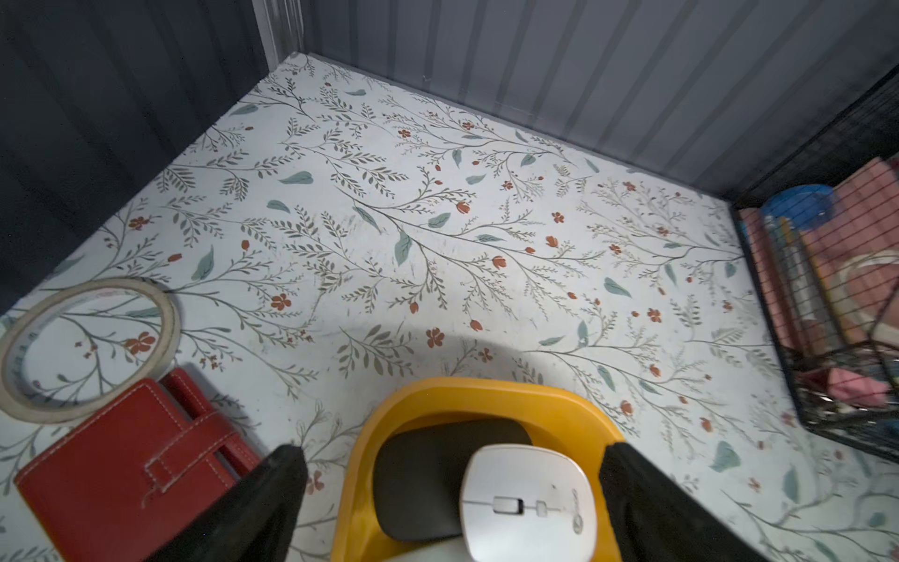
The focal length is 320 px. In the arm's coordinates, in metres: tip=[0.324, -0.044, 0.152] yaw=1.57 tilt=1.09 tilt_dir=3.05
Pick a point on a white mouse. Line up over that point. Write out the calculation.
White mouse: at (526, 500)
Spot straight below the gripper: (412, 489)
Error right in the image ~ 0.058 m
Error up in the image ~ -0.006 m
Image right, in the arm's axes = (cos(yaw), sin(yaw)) = (cos(1.57), sin(1.57)) = (0.001, 1.000)
Image up, in the arm's axes = (-sin(yaw), cos(yaw)) = (-1.000, 0.001)
Move = error right * image right + error up * image up = 0.058 * (0.001, 1.000) + (-0.006) * (-1.000, 0.001) = (0.006, 0.058) m
Target = tip + move = (0.324, -0.044) + (0.006, 0.058) = (0.330, 0.014) m
Distance to move = sqrt(0.006**2 + 0.058**2) = 0.058 m
Lined up before moving (within 0.02 m)? 0.058 >= 0.02, so no
